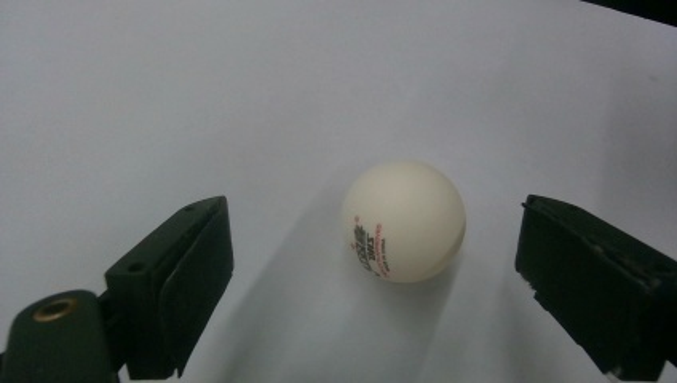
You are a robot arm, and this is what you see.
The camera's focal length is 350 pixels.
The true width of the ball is 4 cm.
